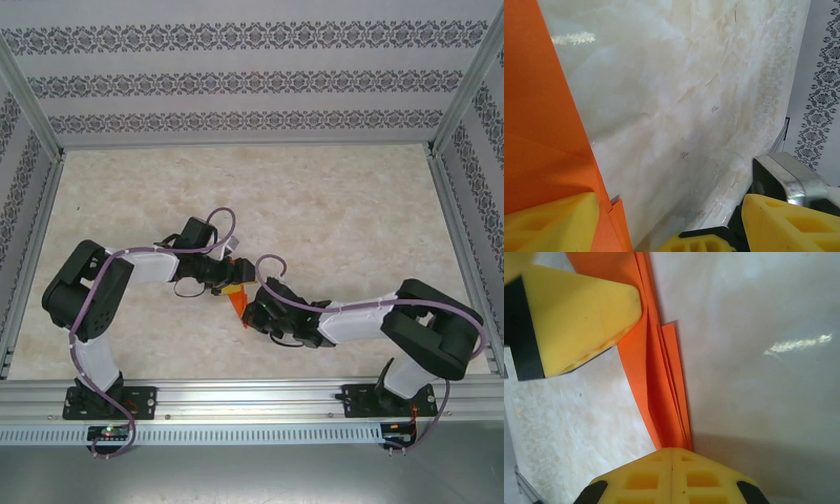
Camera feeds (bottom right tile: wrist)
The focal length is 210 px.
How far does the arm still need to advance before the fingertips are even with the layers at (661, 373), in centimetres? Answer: 1.9
